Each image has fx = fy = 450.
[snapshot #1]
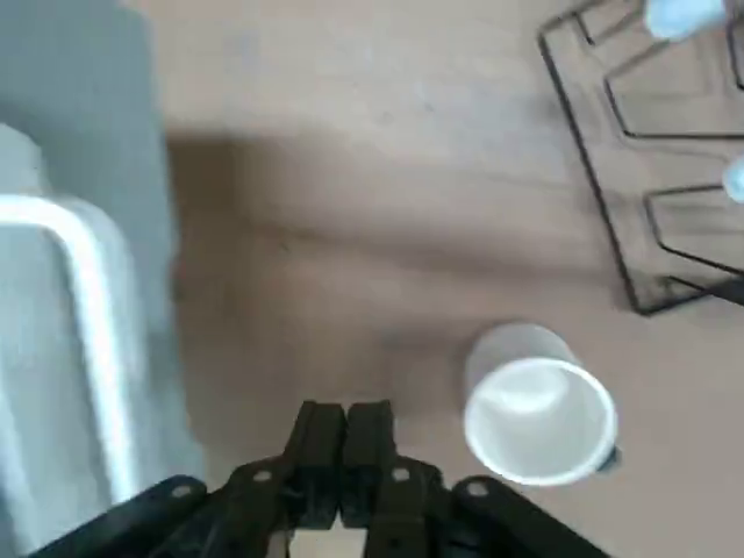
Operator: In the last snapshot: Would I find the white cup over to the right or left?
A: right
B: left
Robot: A
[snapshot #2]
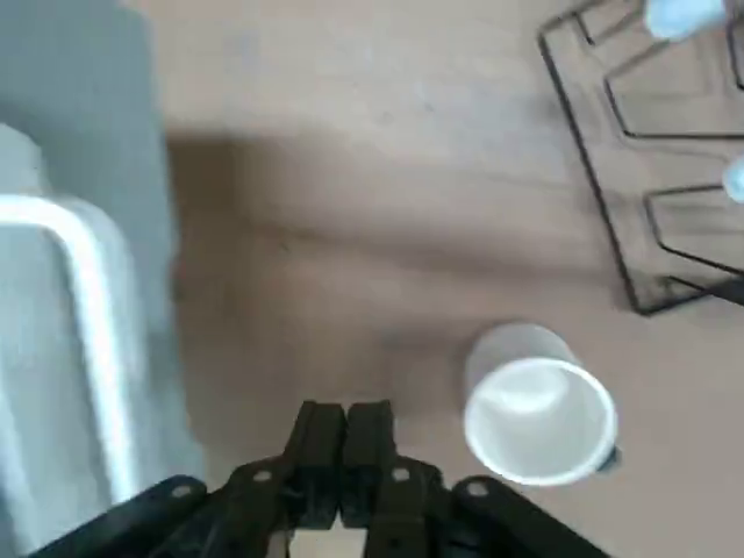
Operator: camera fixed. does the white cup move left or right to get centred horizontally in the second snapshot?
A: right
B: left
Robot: B
